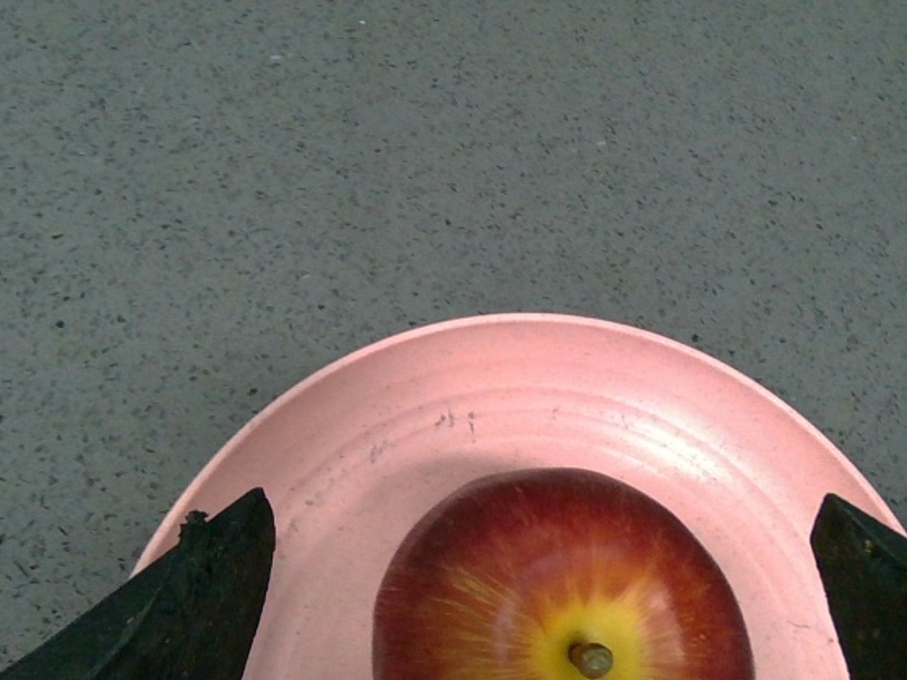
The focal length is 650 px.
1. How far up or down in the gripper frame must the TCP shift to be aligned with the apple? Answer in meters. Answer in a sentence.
Looking through the wrist camera, the vertical separation between the gripper's forward line and the apple is 0.026 m down.
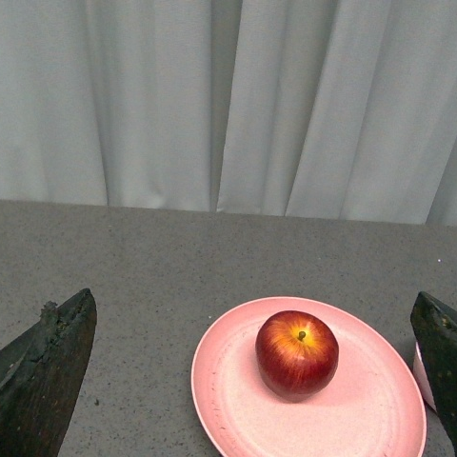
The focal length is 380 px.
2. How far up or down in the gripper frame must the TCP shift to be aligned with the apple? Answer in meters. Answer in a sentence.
Looking through the wrist camera, the vertical separation between the gripper's forward line and the apple is 0.201 m down.
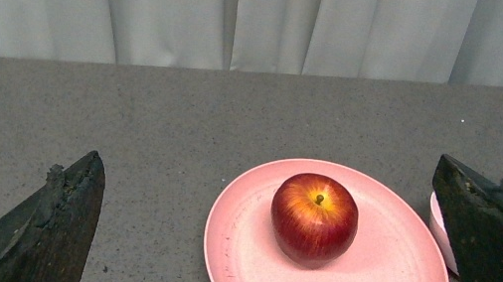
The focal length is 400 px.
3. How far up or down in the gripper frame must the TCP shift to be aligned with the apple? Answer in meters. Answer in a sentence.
Looking through the wrist camera, the vertical separation between the gripper's forward line and the apple is 0.200 m down.
